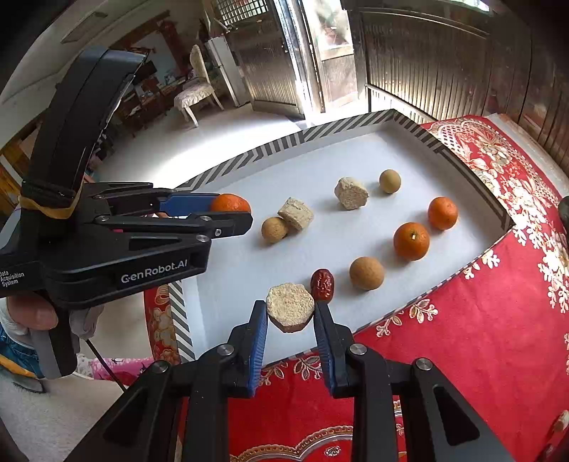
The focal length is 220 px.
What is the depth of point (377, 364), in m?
0.07
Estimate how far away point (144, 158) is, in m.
2.23
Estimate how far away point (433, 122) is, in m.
0.26
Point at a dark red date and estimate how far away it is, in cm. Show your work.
Position in the image: (323, 279)
Edge pixels: (310, 285), (334, 285)
Span in pixels = 334 − 310 = 24 px
Physical span ≈ 1.8 cm
Depth = focal length × physical span / span in pixels = 220 × 1.8 / 24 = 16.5 cm
